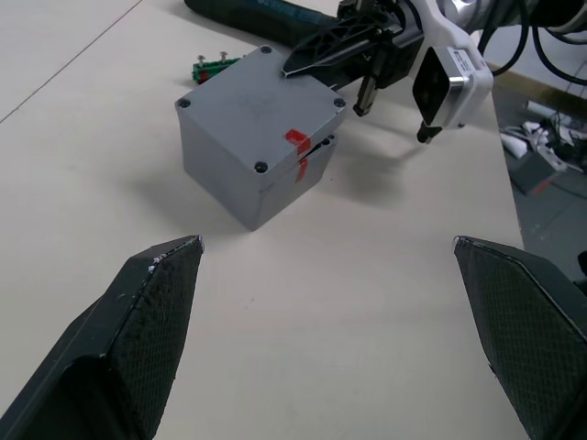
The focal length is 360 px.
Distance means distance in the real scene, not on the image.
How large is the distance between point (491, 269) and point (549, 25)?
0.332 metres

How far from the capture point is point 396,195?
0.287m

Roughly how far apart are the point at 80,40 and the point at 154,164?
0.522ft

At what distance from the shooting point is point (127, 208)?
0.745ft

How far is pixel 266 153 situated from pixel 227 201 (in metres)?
0.054

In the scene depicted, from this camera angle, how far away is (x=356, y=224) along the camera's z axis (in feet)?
0.863

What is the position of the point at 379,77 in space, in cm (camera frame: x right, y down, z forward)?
(6.1, -10.1, 25.5)

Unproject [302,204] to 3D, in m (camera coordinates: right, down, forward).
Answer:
(0.006, -0.011, 0.263)

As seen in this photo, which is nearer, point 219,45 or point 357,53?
point 357,53

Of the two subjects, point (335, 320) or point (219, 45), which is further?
point (219, 45)

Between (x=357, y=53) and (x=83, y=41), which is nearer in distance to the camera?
(x=357, y=53)

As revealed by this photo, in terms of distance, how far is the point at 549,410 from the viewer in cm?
6.3

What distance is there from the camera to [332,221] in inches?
10.23

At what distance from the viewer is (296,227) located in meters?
0.250

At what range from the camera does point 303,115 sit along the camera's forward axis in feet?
0.697

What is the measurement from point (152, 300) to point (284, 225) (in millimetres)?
183

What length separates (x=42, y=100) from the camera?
26.3cm

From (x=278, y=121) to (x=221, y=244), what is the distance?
0.083 m

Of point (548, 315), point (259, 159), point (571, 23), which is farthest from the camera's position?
point (571, 23)

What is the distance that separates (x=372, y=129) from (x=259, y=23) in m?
0.157

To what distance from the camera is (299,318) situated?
212mm

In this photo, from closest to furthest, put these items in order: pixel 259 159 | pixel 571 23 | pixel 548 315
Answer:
pixel 548 315
pixel 259 159
pixel 571 23

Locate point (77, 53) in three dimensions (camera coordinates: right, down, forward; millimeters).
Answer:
(-182, -141, 302)
